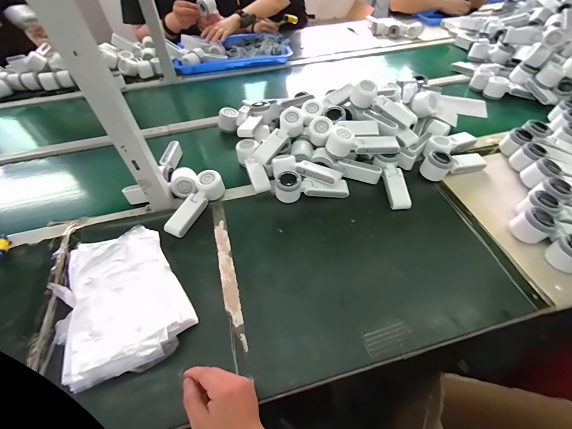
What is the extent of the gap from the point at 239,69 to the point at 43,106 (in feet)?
2.52

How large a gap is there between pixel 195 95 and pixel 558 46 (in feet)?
4.13

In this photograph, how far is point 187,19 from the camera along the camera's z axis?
1.17 meters

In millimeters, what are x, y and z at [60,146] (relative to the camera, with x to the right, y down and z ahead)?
(-649, -197, 798)

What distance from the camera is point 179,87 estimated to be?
109.4 centimetres

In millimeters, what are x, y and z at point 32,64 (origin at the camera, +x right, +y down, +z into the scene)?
(-929, -549, 1016)

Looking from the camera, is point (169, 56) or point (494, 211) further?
point (169, 56)

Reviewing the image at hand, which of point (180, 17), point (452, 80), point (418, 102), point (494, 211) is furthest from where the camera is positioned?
point (180, 17)

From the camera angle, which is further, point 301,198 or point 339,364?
point 301,198

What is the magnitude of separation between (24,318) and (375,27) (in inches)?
64.75

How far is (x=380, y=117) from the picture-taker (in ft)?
2.28

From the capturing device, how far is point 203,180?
0.62 m

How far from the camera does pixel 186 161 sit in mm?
823

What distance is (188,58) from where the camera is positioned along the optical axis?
1.10 metres

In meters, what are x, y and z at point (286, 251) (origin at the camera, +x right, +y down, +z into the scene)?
(0.001, 0.075, 0.562)

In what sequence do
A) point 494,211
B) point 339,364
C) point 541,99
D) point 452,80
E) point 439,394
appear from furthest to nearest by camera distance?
1. point 452,80
2. point 541,99
3. point 494,211
4. point 439,394
5. point 339,364

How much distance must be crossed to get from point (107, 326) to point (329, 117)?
631 mm

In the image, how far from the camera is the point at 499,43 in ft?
3.30

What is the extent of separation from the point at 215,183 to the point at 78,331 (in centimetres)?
35.3

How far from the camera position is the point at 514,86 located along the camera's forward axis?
2.909 ft

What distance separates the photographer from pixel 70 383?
38.6 centimetres

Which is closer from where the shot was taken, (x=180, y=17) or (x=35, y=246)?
(x=35, y=246)

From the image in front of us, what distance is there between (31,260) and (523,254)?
38.74 inches
